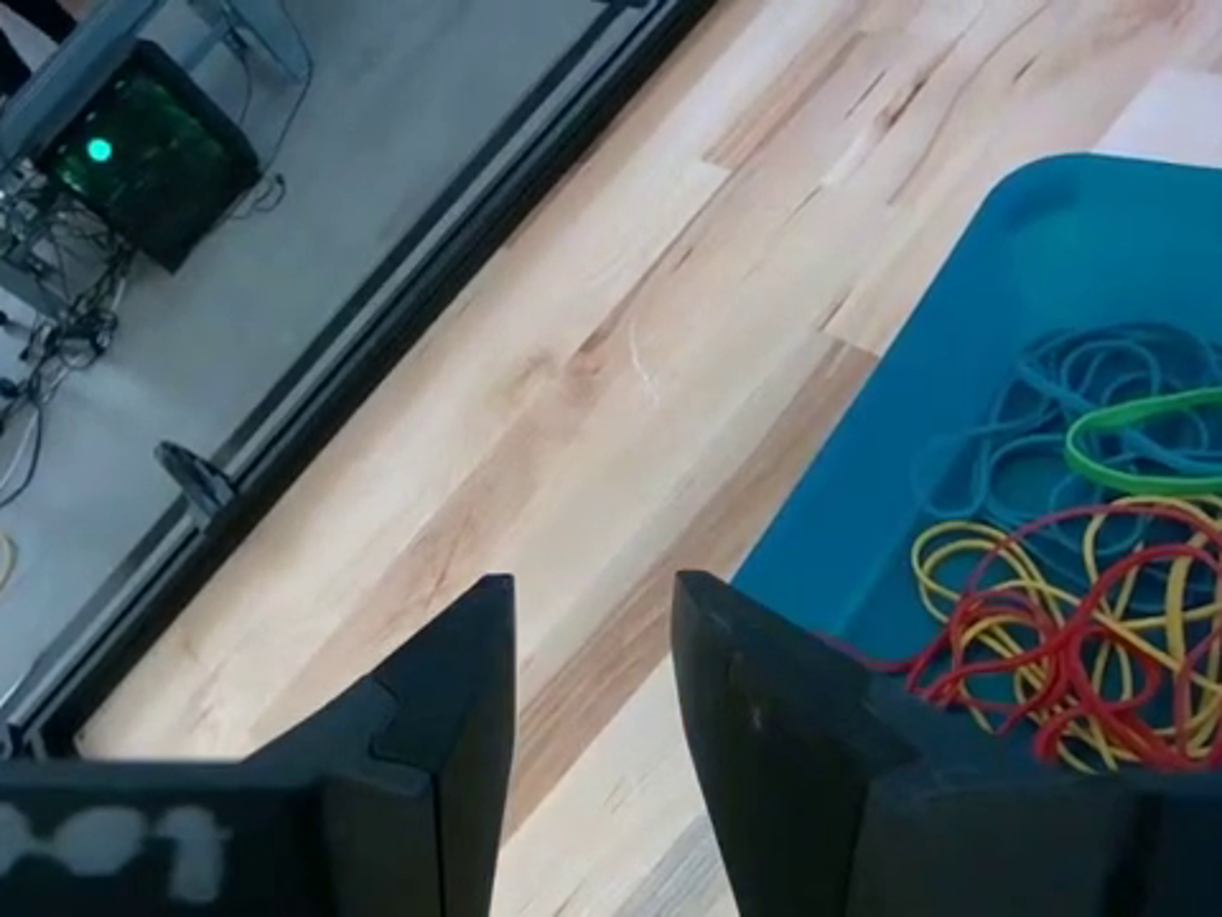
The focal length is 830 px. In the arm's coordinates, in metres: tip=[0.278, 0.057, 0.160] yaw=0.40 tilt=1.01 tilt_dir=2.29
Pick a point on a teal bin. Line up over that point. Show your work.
Teal bin: pixel (1111, 240)
Going straight down, the gripper lands at: (831, 829)
Gap right in the picture ≈ 0.117 m
Gap up in the picture ≈ 0.143 m
Picture right, in the arm's axes = (cos(yaw), sin(yaw)) = (cos(0.40), sin(0.40)) = (0.921, 0.389)
Picture up, in the arm's axes = (-sin(yaw), cos(yaw)) = (-0.389, 0.921)
Move = gap right × picture right + gap up × picture up = 0.117 × (0.921, 0.389) + 0.143 × (-0.389, 0.921) = (0.052, 0.177) m
Target = tip + move = (0.278, 0.057) + (0.052, 0.177) = (0.330, 0.234) m
Distance to move = √(0.052² + 0.177²) = 0.184 m
Lined up before the move (within 0.02 m)? 0.184 ≥ 0.02, so no
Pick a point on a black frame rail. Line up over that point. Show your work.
Black frame rail: pixel (556, 123)
Going straight down, the gripper lands at: (831, 829)
Gap right in the picture ≈ -0.068 m
Gap up in the picture ≈ 0.358 m
Picture right, in the arm's axes = (cos(yaw), sin(yaw)) = (cos(0.40), sin(0.40)) = (0.921, 0.389)
Picture up, in the arm's axes = (-sin(yaw), cos(yaw)) = (-0.389, 0.921)
Move = gap right × picture right + gap up × picture up = -0.068 × (0.921, 0.389) + 0.358 × (-0.389, 0.921) = (-0.202, 0.303) m
Target = tip + move = (0.278, 0.057) + (-0.202, 0.303) = (0.076, 0.360) m
Distance to move = √((-0.202)² + 0.303²) = 0.364 m
Lined up before the move (within 0.02 m)? 0.364 ≥ 0.02, so no
